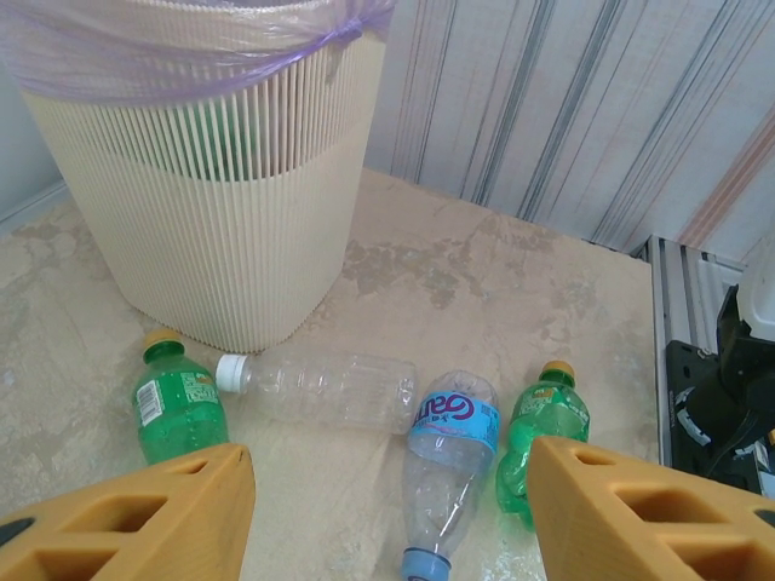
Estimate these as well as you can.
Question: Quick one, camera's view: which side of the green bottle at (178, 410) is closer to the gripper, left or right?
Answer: right

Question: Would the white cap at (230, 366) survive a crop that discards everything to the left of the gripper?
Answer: no

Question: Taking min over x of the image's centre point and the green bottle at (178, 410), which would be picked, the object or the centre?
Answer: the object

